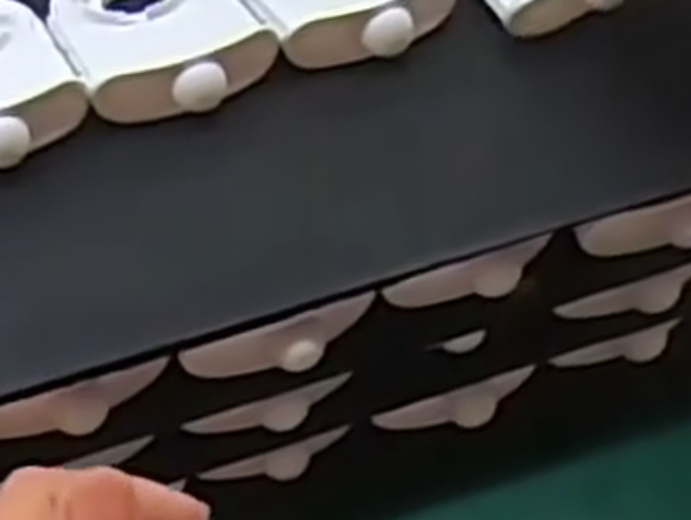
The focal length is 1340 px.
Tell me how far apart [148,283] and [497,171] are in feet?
0.35

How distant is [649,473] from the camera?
41.1 centimetres

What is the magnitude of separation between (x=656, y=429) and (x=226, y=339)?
0.15 meters

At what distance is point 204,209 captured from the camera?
389 millimetres

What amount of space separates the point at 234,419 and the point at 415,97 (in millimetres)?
111

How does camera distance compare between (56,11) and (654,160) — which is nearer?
(654,160)

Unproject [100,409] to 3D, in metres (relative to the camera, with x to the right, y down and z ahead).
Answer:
(-0.065, 0.039, 0.350)

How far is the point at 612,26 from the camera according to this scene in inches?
17.01

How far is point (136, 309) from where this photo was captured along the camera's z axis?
14.36 inches

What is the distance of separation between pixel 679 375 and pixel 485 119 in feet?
0.35

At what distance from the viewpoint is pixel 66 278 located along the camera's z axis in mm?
371

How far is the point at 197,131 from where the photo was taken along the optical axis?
1.329 ft

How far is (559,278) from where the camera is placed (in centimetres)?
40.4

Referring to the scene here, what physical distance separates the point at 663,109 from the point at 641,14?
0.04 metres

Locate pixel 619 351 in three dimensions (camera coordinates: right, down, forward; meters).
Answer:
(0.088, 0.029, 0.430)

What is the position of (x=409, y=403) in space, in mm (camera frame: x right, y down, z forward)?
(20, 44, 409)

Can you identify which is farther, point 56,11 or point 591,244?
point 56,11

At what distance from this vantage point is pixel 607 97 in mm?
412

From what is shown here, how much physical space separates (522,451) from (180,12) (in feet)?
0.58

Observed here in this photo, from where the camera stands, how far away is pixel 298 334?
14.26 inches

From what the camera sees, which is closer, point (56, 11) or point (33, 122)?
point (33, 122)
